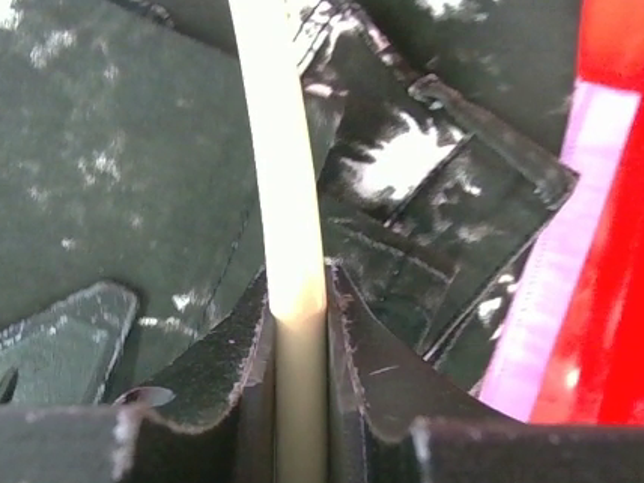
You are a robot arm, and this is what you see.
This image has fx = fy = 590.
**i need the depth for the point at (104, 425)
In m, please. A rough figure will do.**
Roughly 0.03 m from the viewpoint.

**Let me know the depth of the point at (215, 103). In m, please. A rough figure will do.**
Its depth is about 0.16 m.

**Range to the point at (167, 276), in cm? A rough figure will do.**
Somewhere near 16 cm.

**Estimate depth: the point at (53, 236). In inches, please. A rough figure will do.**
6 in from the camera.

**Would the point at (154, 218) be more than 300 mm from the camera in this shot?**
no

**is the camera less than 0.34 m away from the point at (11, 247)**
yes

